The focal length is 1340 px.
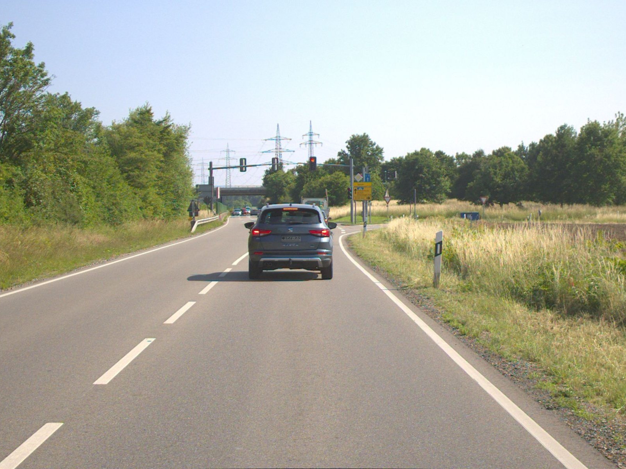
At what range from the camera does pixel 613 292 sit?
19.1m

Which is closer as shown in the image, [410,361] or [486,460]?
[486,460]

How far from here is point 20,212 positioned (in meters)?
41.6

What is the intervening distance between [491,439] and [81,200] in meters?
44.6

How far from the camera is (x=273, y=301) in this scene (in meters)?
21.2

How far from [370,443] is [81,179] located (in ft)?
157

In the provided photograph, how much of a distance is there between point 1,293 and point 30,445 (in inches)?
602

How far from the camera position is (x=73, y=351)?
1405 cm

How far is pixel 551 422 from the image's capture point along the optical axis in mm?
9734

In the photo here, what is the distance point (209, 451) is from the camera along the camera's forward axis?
834 centimetres

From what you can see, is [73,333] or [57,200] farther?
[57,200]

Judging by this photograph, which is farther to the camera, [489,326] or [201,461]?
[489,326]

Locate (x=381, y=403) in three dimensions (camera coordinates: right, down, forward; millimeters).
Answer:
(542, 1329, 10600)

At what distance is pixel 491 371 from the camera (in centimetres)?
1253

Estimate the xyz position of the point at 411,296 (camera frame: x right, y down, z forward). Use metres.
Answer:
(1.67, 1.05, 22.95)

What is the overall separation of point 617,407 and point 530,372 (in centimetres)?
225

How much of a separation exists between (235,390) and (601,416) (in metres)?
3.06

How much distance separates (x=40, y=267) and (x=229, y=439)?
76.2ft

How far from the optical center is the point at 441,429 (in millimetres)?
9380

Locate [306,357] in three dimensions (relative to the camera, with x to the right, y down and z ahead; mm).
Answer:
(-68, 1235, 13553)

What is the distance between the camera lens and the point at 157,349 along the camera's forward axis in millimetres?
14184

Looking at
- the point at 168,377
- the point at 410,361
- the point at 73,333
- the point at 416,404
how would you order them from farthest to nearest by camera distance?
the point at 73,333 > the point at 410,361 > the point at 168,377 > the point at 416,404

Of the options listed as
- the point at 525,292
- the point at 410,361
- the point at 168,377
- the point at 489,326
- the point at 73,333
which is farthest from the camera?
the point at 525,292
